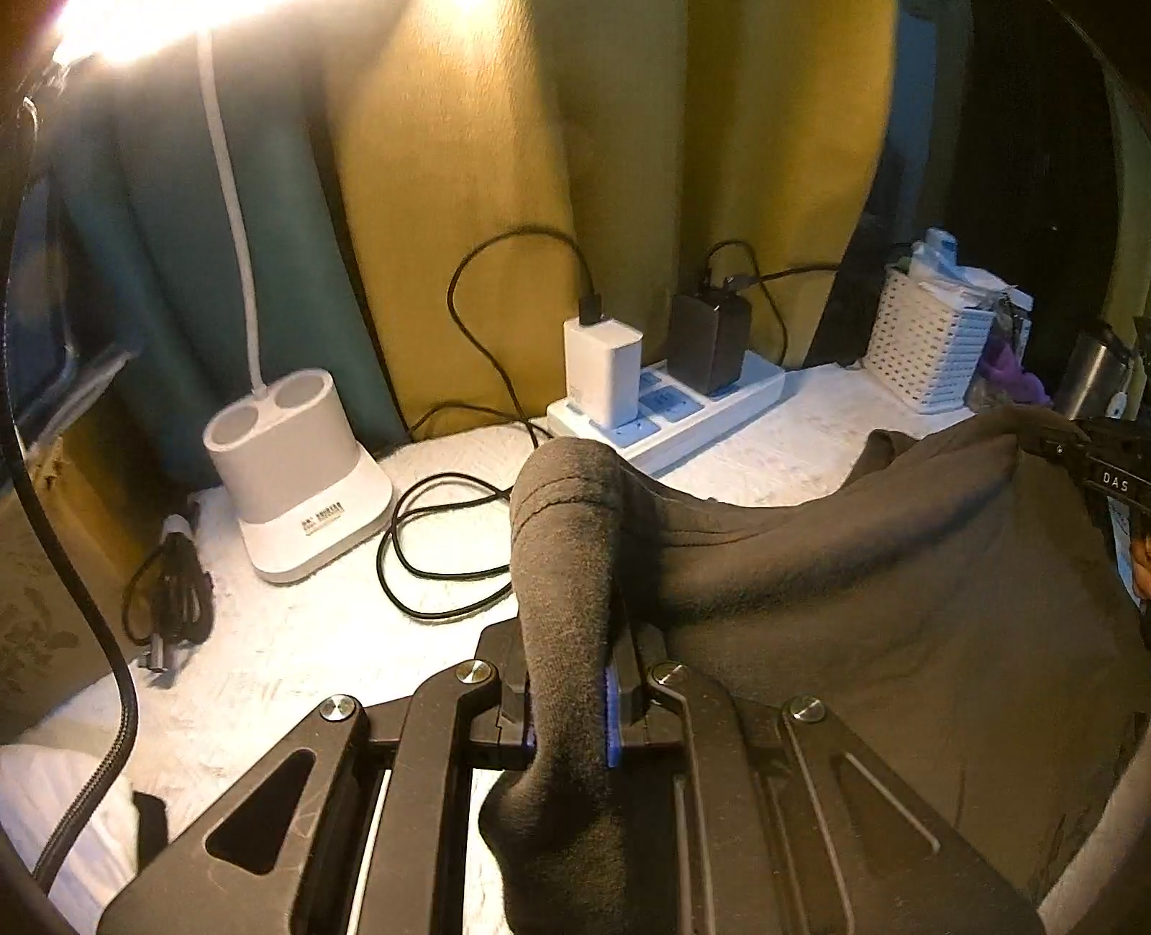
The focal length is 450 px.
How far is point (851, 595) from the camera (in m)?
0.127
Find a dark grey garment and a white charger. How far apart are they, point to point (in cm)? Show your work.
Dark grey garment: at (828, 576), depth ~ 13.0 cm
White charger: at (601, 367), depth ~ 24.1 cm
Difference in the image plane ~ 11.8 cm
Depth difference = 24.1 - 13.0 = 11.1 cm
Total distance = sqrt(difference in the image plane**2 + depth difference**2) = sqrt(11.8**2 + 11.1**2) = 16.2 cm
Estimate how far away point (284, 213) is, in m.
0.155
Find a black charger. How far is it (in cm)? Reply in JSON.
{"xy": [709, 342], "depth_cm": 26.5}
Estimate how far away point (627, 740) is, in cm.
6.7
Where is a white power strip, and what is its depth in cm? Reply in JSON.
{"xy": [691, 411], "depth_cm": 27.7}
